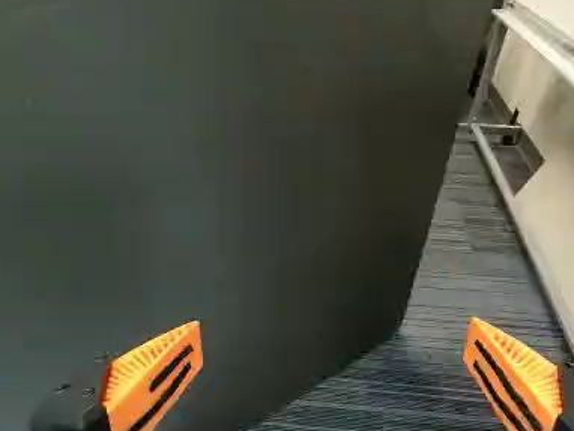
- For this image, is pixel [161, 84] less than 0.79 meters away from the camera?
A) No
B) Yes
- B
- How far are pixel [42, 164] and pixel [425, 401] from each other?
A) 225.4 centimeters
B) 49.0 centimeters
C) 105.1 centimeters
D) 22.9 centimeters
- C
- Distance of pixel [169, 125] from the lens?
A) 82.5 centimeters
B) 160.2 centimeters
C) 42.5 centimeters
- C
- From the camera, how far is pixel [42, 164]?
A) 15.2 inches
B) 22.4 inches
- A
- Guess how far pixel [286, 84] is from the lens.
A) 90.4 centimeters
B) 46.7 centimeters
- B
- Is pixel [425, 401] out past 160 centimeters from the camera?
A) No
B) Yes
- A
